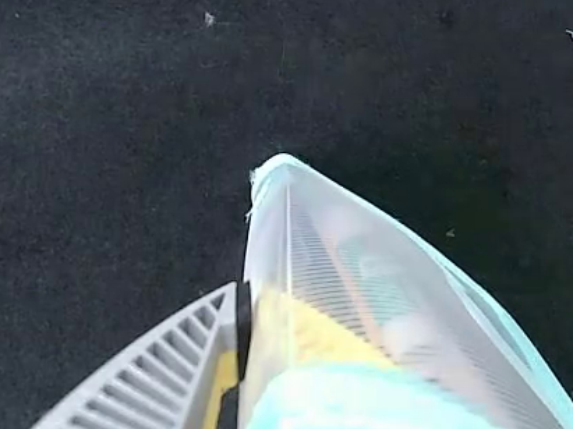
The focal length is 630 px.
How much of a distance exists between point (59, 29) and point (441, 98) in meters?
0.118

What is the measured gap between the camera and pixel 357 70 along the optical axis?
197mm

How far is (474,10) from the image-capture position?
19.8cm

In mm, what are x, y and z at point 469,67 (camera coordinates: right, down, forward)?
(58, -47, 201)

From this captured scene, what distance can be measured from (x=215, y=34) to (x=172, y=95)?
0.023 meters

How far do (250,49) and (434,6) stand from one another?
0.059 meters

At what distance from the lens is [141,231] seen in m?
0.196

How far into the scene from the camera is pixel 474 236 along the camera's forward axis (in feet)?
0.684

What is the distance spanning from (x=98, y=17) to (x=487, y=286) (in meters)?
0.149

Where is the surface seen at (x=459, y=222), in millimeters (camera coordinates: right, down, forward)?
(56, 2, 207)

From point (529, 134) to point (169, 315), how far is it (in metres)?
0.129

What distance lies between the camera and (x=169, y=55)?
0.624 feet

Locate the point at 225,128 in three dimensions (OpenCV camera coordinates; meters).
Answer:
(-0.019, -0.026, 0.195)

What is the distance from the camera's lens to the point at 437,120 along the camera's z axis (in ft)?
0.662

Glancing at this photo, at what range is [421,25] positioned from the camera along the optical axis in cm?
19.7

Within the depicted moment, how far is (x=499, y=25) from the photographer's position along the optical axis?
20.0 cm

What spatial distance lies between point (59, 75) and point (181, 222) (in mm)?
57

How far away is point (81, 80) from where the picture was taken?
189mm
